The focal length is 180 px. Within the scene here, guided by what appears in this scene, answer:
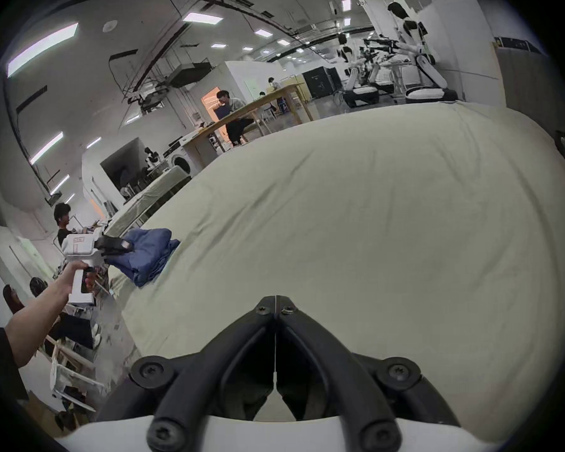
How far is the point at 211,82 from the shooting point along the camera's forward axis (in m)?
5.246

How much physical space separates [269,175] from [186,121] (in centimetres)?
807.4

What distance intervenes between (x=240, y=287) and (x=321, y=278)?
0.112m

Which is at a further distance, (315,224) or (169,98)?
(169,98)

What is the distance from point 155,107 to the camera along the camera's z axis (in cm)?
509.4

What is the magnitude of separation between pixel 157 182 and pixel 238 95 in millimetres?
5898

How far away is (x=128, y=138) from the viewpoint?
4.471m

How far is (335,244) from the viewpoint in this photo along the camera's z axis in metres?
0.225

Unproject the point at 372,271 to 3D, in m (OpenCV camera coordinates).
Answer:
(0.098, 0.050, 0.177)

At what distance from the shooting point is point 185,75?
417.9 cm

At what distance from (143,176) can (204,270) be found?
7598 mm

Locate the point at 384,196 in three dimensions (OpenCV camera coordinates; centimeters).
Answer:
(16.0, -4.6, 25.1)

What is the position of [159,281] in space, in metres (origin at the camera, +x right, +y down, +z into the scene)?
(-0.264, 0.122, 0.316)

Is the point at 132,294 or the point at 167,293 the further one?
the point at 132,294

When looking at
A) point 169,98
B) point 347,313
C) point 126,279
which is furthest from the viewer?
point 169,98

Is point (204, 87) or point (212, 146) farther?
point (204, 87)

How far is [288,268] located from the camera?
227 mm

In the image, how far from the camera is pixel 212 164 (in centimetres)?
115.0

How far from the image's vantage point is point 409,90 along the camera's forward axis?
1.464m

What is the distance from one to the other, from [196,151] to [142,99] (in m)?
5.786

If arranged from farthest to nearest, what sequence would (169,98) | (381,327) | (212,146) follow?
(169,98)
(212,146)
(381,327)

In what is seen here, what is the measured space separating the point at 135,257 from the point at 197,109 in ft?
27.801

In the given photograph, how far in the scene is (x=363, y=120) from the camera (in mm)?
589
